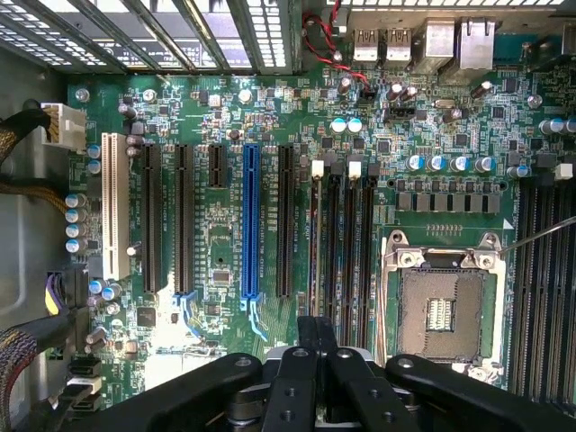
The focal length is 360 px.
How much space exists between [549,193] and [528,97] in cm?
5.8

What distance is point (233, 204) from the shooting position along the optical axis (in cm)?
21.7

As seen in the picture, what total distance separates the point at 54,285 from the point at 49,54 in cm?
12.4

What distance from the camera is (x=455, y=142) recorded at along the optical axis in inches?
8.23

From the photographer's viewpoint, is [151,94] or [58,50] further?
[151,94]

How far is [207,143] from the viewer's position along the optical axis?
21.5 centimetres

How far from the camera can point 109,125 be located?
0.216 metres

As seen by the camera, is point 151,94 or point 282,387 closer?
point 282,387

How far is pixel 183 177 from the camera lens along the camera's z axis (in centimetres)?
20.9

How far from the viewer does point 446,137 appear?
20.9 centimetres

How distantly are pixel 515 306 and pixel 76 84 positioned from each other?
302mm

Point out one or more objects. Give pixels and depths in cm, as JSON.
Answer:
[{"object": "empty processor socket", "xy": [441, 307], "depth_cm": 21.4}]

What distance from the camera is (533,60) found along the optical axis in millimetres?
204

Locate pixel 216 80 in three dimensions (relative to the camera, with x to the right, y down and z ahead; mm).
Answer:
(-43, -84, 212)

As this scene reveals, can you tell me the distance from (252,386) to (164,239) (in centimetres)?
14.3

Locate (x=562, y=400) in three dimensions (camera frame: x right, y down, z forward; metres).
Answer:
(0.169, 0.110, 0.215)

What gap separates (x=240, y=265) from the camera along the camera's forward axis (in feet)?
0.721

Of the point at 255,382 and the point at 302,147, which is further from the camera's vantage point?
the point at 302,147
